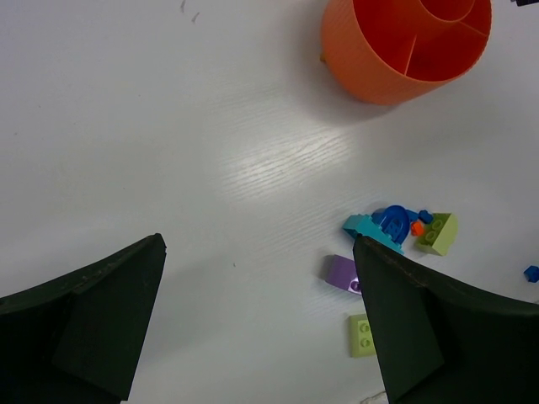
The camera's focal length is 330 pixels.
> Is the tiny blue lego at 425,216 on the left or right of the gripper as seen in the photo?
right
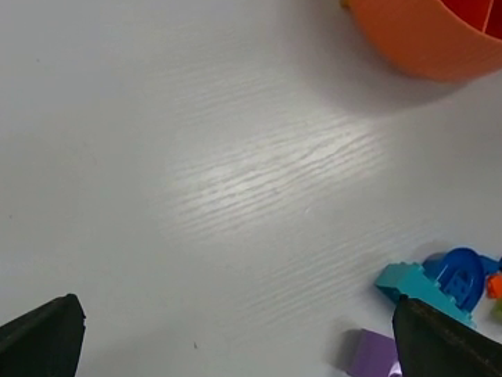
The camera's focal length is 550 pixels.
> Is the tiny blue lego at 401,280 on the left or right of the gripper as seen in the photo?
right
